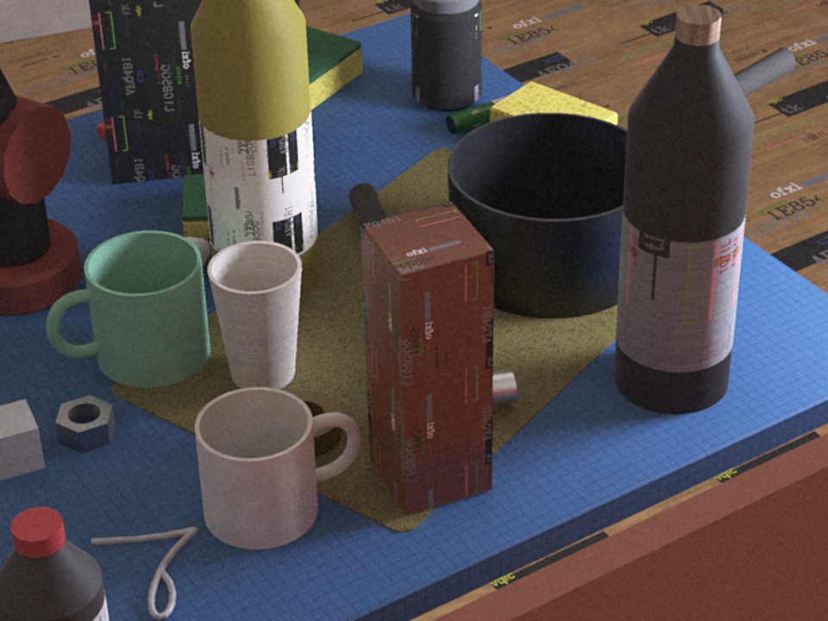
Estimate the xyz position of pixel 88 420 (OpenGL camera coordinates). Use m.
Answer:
(-0.245, -0.083, -1.442)

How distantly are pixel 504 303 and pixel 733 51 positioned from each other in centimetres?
242.9

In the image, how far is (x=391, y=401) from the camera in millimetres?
1317

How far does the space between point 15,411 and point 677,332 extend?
0.486 m

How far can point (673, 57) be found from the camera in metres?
1.308

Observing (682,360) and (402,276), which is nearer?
(402,276)

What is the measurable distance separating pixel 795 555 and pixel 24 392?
692 mm

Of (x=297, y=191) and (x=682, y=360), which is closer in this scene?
(x=682, y=360)

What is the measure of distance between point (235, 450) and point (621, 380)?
0.302 meters

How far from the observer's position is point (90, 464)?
1.406 metres

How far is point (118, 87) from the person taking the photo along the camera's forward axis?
1668 millimetres

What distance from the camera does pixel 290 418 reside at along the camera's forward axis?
134.9cm

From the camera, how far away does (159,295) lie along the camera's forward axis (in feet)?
4.696

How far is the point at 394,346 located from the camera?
1279 mm

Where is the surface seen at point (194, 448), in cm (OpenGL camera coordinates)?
(-16.3, -10.2, -141.9)

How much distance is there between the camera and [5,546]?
4.383 ft

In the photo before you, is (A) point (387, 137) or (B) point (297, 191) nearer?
(B) point (297, 191)
